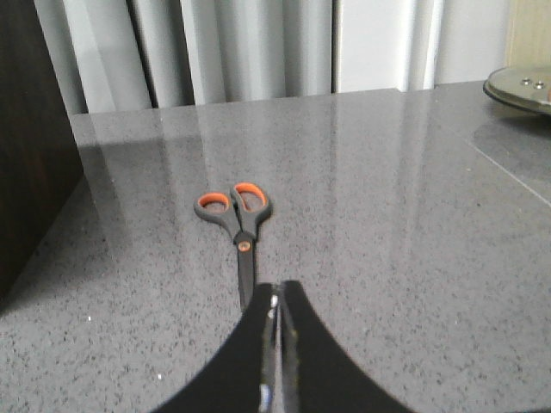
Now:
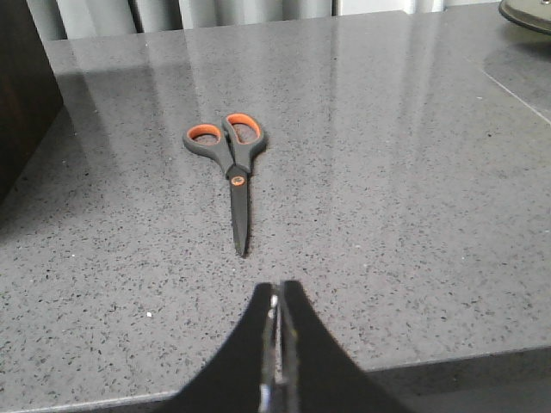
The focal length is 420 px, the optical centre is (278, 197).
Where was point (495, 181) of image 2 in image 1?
[485, 248]
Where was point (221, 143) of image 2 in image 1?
[229, 210]
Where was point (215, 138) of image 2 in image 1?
[224, 206]
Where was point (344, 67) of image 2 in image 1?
[343, 140]
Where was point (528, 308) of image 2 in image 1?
[518, 372]
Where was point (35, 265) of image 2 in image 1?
[54, 327]
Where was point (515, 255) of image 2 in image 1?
[505, 319]
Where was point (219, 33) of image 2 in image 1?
[227, 109]
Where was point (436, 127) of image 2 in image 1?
[429, 197]
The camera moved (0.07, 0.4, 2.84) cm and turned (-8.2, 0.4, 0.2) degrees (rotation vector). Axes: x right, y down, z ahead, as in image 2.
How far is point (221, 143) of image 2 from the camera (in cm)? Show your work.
In image 1: (229, 210)
Lens distortion: small
Corrected for the turn = (229, 210) rotated by (8.2, -0.4, -0.2) degrees = (226, 150)
Shift in y = 150 − 143 = 7 px, too small to triangulate
Estimated depth ≈ 39.8 cm
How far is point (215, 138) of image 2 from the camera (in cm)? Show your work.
In image 1: (224, 206)
Lens distortion: small
Corrected for the turn = (224, 206) rotated by (8.2, -0.4, -0.2) degrees = (221, 146)
Shift in y = 146 − 138 = 8 px, too small to triangulate
Estimated depth ≈ 42.4 cm
